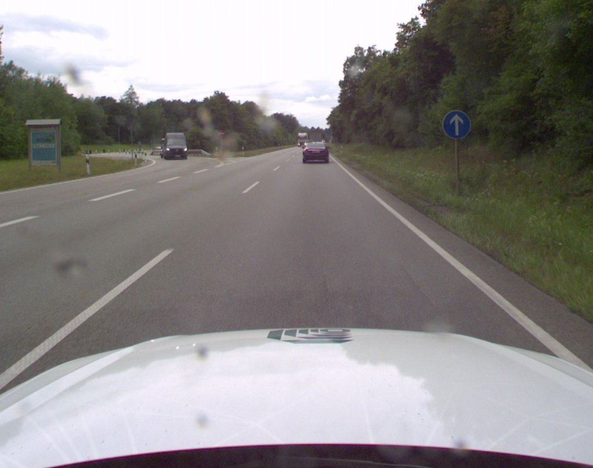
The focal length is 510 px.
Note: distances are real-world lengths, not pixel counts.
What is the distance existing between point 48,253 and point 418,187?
10.7 m

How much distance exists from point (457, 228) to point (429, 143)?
23538 mm

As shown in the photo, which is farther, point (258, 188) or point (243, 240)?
point (258, 188)

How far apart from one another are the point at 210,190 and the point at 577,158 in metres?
10.1

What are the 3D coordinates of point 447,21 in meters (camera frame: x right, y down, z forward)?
(6.34, -8.76, 19.97)

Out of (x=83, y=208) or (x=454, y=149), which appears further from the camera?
(x=454, y=149)

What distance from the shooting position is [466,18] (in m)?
19.1

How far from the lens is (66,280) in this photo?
572 cm

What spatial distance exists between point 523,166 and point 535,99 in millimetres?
2456

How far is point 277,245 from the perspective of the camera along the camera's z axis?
7322mm

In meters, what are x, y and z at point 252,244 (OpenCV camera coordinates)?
(-0.64, 0.11, 7.46)

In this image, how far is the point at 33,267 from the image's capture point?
640 centimetres

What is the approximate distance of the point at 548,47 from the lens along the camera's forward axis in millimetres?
11107

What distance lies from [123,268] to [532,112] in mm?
14473

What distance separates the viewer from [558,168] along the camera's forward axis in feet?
43.2

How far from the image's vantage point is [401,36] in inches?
1878

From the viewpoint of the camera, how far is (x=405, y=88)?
34952 millimetres

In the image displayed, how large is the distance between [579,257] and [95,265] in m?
5.85

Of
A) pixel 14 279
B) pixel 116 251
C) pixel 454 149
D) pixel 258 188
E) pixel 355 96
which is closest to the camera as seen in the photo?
pixel 14 279

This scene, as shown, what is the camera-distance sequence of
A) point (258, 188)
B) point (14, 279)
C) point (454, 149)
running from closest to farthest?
point (14, 279) → point (258, 188) → point (454, 149)

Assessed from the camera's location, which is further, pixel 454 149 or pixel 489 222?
pixel 454 149

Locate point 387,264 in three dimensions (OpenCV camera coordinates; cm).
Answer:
(105, 32, 606)

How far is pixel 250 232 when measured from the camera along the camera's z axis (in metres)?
8.41
